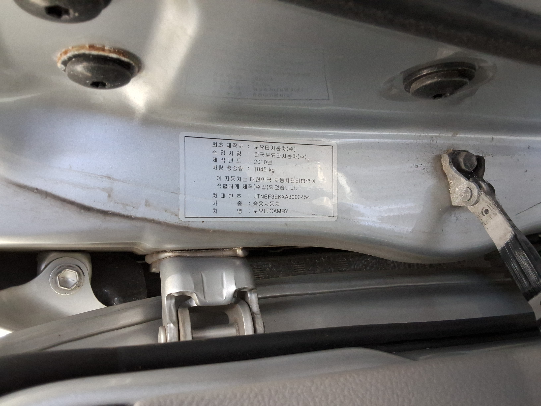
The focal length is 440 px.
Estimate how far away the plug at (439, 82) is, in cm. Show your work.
Edges: (404, 89), (475, 71)
Actual size ≈ 3.4 cm
Size in the image = √((475 - 404)² + (89 - 71)²) = 73 px
Depth = focal length · actual size / size in the image = 440 · 3.4 / 73 = 20.5 cm
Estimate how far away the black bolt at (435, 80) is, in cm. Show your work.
Edges: (404, 89), (476, 71)
Actual size ≈ 3.4 cm
Size in the image = √((476 - 404)² + (89 - 71)²) = 74 px
Depth = focal length · actual size / size in the image = 440 · 3.4 / 74 = 20.2 cm
